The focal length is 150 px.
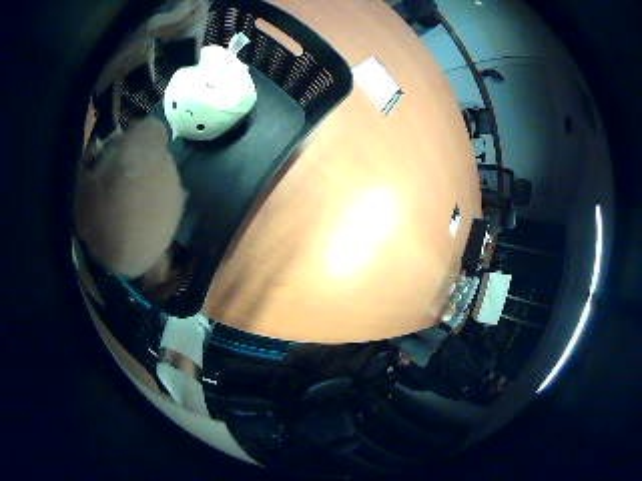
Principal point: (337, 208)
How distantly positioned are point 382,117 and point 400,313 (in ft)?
2.437

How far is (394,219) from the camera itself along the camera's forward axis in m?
0.419

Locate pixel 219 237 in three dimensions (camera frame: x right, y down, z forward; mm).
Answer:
(-198, 53, 204)

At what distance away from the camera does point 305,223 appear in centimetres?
28.7

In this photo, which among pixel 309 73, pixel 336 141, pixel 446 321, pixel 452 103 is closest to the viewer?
pixel 309 73

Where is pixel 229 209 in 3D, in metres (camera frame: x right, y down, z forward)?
(-0.178, 0.006, 0.210)

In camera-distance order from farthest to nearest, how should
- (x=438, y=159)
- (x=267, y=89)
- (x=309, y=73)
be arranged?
(x=438, y=159)
(x=267, y=89)
(x=309, y=73)

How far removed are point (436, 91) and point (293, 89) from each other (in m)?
0.725

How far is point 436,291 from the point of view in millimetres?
738

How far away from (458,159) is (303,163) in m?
0.861

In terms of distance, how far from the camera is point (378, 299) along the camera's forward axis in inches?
17.09

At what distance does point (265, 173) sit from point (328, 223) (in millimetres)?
156

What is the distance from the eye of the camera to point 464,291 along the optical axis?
0.897 metres

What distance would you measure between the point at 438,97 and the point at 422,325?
1360 mm

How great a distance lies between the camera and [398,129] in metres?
0.394

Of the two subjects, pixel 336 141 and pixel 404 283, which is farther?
pixel 404 283

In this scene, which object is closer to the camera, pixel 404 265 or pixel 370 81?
pixel 370 81

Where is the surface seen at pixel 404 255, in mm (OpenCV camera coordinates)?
(222, 170, 472)

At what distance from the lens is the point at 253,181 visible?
8.91 inches

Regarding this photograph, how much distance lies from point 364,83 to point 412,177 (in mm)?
311

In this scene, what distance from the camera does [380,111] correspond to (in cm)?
35.3

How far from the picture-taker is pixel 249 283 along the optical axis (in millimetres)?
239
